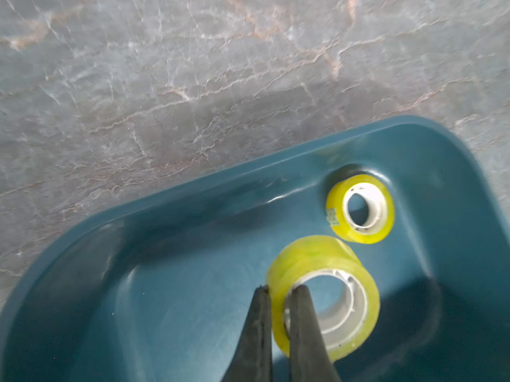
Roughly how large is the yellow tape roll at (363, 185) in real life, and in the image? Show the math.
True size ≈ 5.3 cm
Opposite edges: (326, 209), (394, 209)
Size in the image = 394 - 326 = 68 px
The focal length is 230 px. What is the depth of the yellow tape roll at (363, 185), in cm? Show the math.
Distance from the camera = focal length × true size / size in the image = 230 × 5.3 / 68 = 17.9 cm
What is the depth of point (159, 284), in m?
0.146
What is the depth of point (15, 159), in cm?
14.6
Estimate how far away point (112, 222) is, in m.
0.096
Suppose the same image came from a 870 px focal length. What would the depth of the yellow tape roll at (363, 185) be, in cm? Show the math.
Distance from the camera = focal length × true size / size in the image = 870 × 5.3 / 68 = 67.8 cm
